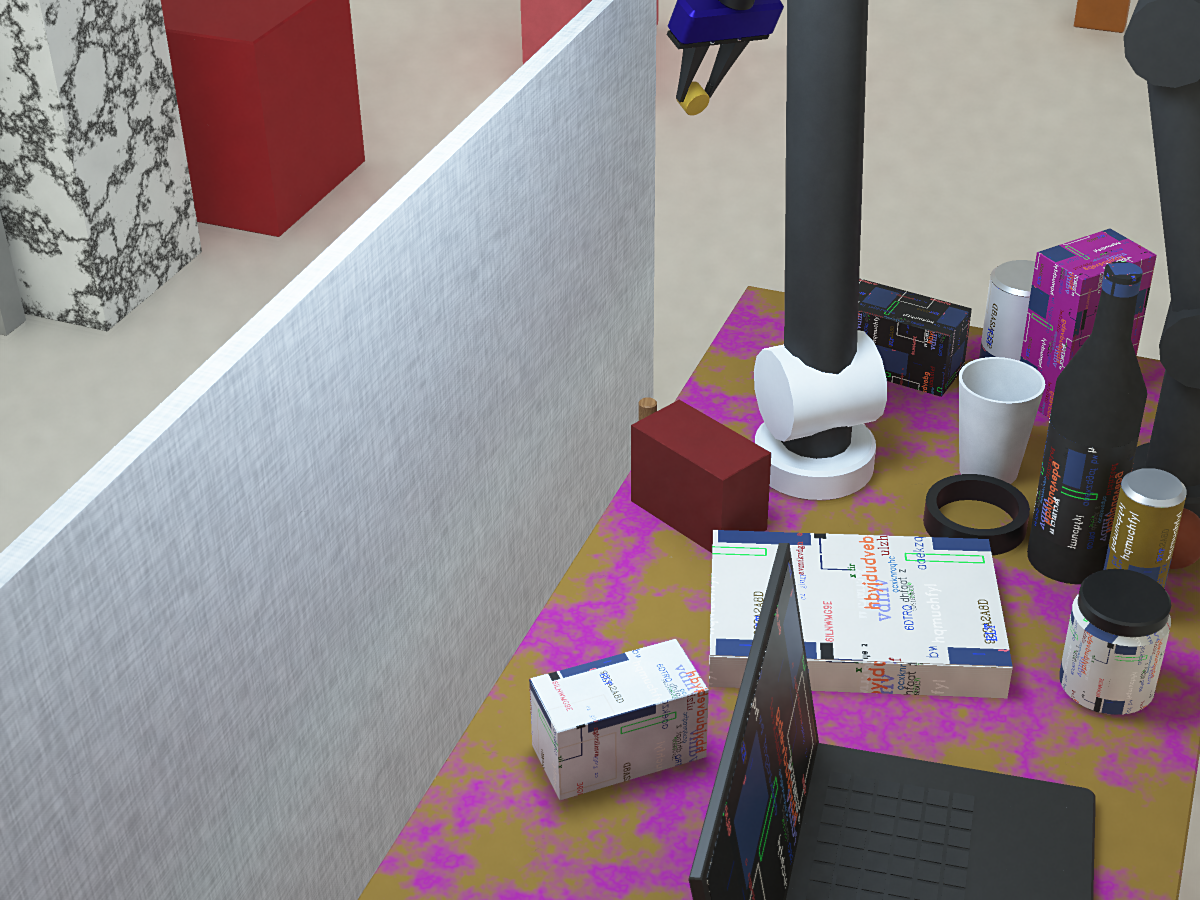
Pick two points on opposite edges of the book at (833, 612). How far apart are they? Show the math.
Physical size ≈ 24.7 cm
Edge pixels: (711, 609), (1003, 618)
Size in the image = √((1003 - 711)² + (618 - 609)²) = 292 px
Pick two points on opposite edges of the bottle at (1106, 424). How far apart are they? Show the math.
Physical size ≈ 7.3 cm
Edge pixels: (1051, 413), (1139, 431)
Size in the image = √((1139 - 1051)² + (431 - 413)²) = 90 px
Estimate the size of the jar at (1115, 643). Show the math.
Physical size ≈ 11.9 cm
Edge pixels: (1102, 713), (1130, 570)
Size in the image = √((1130 - 1102)² + (713 - 570)²) = 146 px
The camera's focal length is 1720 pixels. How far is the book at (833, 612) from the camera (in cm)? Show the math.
Depth = focal length · physical size / size in the image = 1720 · 24.7 / 292 = 145.5 cm
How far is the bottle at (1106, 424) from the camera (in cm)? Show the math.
Depth = focal length · physical size / size in the image = 1720 · 7.3 / 90 = 139.5 cm
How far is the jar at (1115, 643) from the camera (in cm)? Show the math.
Depth = focal length · physical size / size in the image = 1720 · 11.9 / 146 = 140.2 cm
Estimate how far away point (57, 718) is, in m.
1.06
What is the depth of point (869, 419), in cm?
163.7
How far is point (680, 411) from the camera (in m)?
1.61
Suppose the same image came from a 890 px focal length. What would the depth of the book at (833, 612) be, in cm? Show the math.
Depth = focal length · physical size / size in the image = 890 · 24.7 / 292 = 75.3 cm
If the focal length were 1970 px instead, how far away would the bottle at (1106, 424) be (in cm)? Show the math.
Depth = focal length · physical size / size in the image = 1970 · 7.3 / 90 = 159.8 cm
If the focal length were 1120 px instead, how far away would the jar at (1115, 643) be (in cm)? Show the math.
Depth = focal length · physical size / size in the image = 1120 · 11.9 / 146 = 91.3 cm
